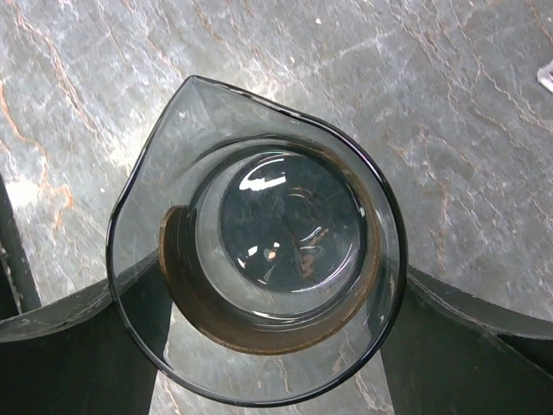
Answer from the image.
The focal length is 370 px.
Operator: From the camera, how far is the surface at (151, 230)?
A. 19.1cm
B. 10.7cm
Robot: B. 10.7cm
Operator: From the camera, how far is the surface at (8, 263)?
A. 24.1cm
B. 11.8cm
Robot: A. 24.1cm
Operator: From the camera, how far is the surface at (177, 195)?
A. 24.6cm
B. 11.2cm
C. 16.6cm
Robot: B. 11.2cm
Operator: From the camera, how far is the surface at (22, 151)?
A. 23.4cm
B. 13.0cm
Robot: A. 23.4cm
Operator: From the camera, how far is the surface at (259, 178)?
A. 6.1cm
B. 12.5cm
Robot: B. 12.5cm
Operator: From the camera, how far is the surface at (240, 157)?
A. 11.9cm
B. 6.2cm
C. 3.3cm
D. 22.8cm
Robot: A. 11.9cm
